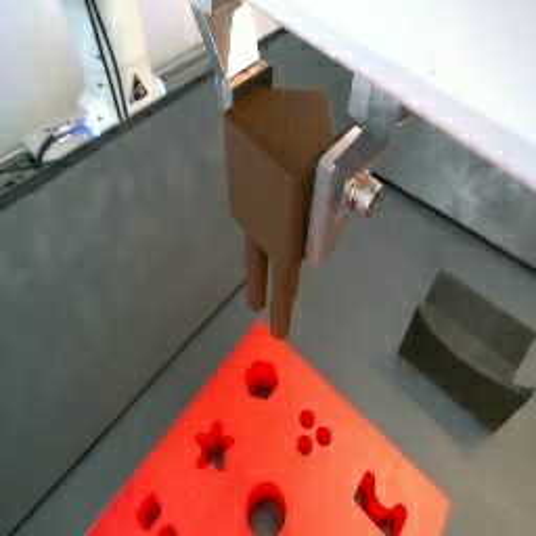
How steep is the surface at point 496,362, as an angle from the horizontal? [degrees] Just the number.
0
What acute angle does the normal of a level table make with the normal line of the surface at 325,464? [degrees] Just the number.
2
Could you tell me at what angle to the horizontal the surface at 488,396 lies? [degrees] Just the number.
89
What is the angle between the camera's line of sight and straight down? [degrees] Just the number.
41
